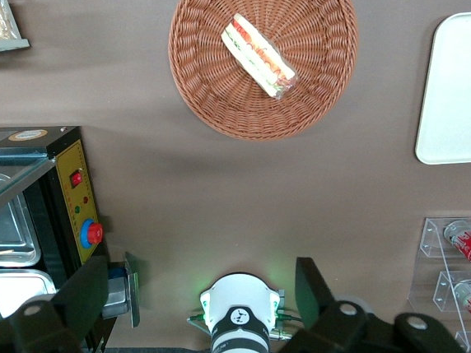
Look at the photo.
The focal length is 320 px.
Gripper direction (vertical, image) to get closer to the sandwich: up.
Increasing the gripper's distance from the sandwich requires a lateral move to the left.
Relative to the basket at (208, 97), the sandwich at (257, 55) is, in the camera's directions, 7.6 centimeters to the right, 4.3 centimeters up and 9.5 centimeters back.
